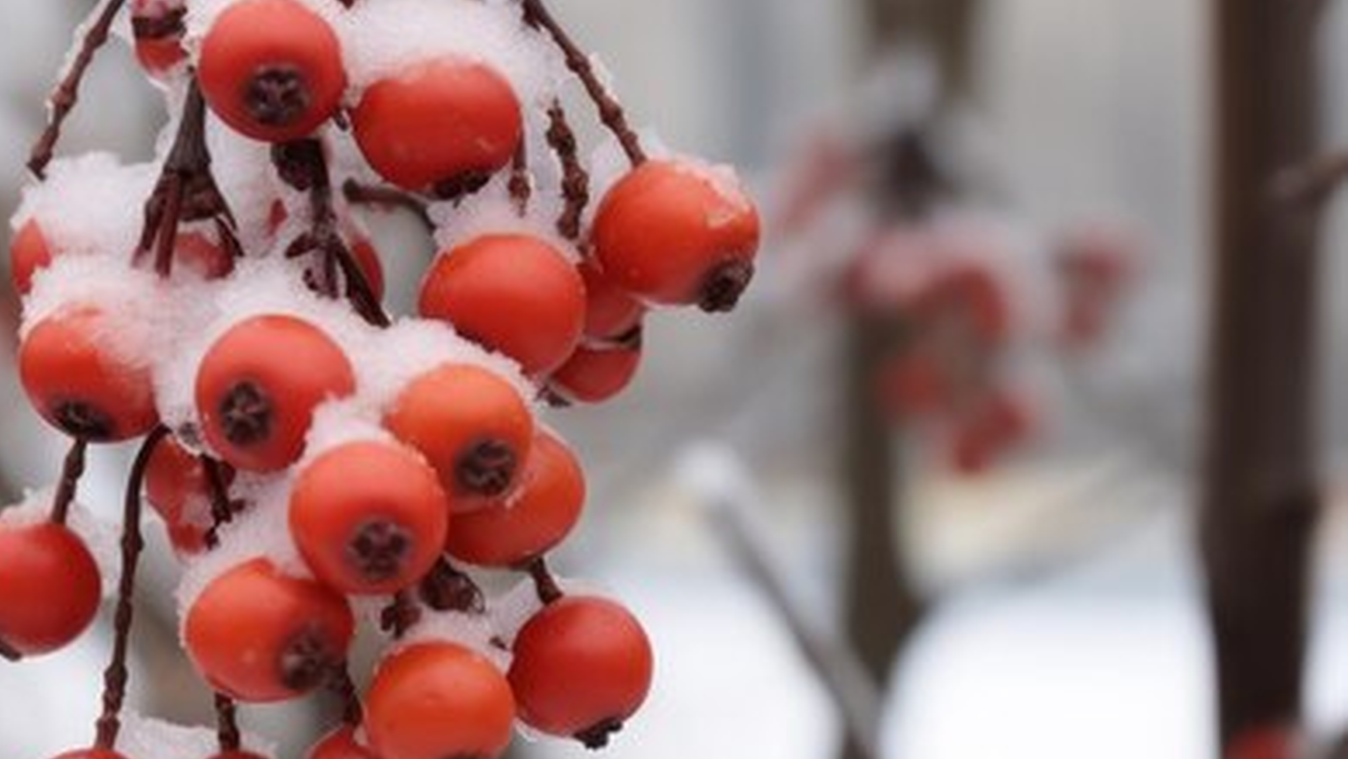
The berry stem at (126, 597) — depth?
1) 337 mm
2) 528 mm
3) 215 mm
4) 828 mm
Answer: 3
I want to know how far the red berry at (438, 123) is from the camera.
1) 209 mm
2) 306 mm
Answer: 1
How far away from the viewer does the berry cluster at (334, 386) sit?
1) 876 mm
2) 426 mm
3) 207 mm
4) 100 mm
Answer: 3
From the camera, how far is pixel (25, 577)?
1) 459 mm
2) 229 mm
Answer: 2
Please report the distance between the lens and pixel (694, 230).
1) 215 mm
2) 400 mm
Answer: 1
